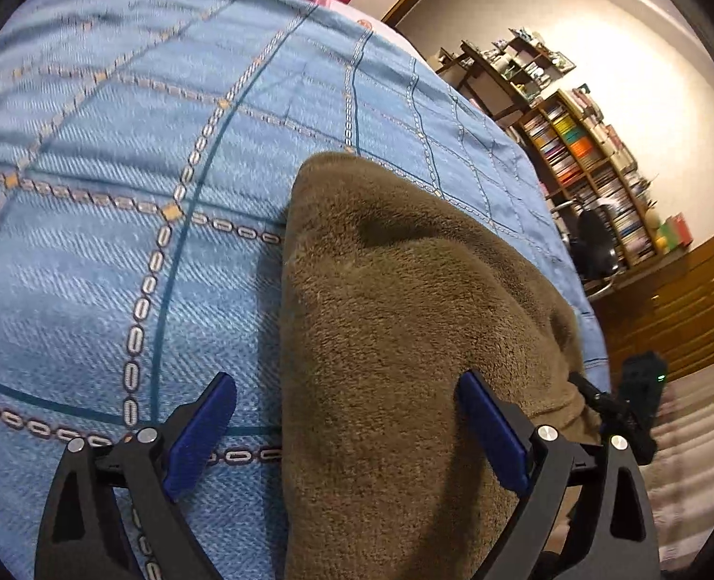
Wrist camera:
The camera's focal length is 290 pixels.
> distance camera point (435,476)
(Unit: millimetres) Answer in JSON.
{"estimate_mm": 90}
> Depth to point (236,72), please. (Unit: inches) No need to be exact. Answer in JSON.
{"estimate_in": 9}
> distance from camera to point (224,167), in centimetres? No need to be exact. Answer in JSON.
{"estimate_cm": 18}
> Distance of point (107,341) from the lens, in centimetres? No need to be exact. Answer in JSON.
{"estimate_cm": 10}
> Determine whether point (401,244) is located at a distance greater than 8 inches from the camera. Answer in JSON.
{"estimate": false}
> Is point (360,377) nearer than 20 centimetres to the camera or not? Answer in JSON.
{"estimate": true}
